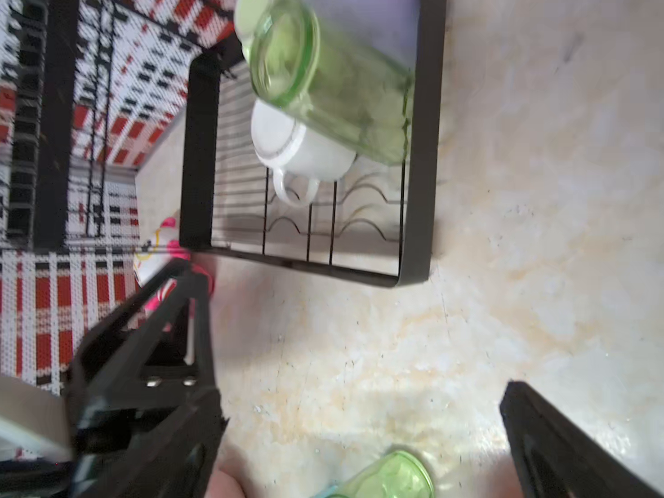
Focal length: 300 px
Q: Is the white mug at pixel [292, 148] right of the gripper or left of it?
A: left
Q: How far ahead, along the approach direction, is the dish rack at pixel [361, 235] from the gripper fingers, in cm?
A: 24.7 centimetres
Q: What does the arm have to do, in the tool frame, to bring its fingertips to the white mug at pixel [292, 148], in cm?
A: 6.6 centimetres to the left, 3.2 centimetres up, 22.5 centimetres forward
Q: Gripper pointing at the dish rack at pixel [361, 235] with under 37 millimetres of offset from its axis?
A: nope
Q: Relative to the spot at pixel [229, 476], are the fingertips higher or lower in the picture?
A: higher
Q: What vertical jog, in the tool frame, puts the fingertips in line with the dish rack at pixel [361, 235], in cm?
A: 6.2 centimetres down
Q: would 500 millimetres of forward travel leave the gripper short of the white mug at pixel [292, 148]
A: nope
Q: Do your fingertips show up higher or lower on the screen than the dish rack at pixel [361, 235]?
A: lower
